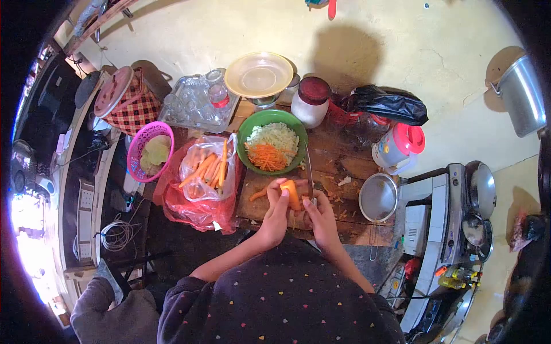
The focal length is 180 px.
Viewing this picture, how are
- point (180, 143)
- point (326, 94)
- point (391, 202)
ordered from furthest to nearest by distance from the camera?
point (180, 143) → point (391, 202) → point (326, 94)

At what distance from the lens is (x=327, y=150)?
0.669 m

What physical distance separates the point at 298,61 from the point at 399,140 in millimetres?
448

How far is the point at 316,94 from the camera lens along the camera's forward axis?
509mm

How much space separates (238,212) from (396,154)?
0.601 meters

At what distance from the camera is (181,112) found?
0.649 m

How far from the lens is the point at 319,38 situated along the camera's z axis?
433mm

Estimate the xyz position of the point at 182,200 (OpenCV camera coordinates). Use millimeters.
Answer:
(-392, 107, 607)

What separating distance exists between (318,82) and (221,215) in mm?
548

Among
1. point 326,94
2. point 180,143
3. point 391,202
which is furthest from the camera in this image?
point 180,143

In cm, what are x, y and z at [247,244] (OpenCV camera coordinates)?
(-7.0, 14.3, 32.8)

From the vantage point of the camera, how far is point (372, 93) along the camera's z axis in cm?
50.8

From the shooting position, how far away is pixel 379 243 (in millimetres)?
608

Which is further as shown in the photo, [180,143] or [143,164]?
[180,143]

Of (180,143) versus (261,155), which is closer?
(261,155)

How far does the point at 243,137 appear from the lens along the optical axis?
62.3 centimetres

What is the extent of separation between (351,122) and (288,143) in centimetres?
27.6

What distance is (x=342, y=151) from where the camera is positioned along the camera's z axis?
2.178ft

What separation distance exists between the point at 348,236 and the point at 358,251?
848 millimetres

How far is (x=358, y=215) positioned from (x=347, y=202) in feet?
0.217

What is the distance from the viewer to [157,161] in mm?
540

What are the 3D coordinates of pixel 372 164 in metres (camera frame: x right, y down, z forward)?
(0.357, -0.034, 0.644)
